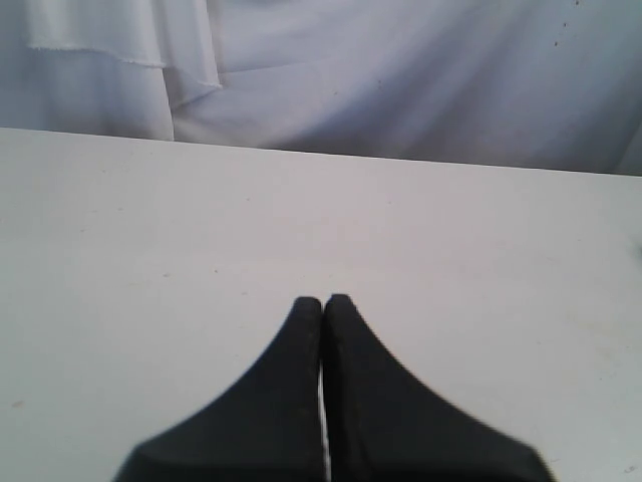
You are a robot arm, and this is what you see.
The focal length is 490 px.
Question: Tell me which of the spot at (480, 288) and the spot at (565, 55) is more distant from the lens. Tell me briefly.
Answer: I think the spot at (565, 55).

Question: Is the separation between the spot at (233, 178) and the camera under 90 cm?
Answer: yes

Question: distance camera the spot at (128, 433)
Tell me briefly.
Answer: Roughly 30.2 cm.

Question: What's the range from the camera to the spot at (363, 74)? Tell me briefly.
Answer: It's roughly 81.7 cm from the lens.

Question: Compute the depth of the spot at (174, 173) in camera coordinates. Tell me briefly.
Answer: 59.5 cm, roughly.

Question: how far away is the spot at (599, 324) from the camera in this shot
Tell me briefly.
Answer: Maybe 40.9 cm.

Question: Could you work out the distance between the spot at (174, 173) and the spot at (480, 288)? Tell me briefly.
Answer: 37.2 cm or so.

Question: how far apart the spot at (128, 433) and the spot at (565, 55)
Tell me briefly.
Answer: Around 81.2 cm.

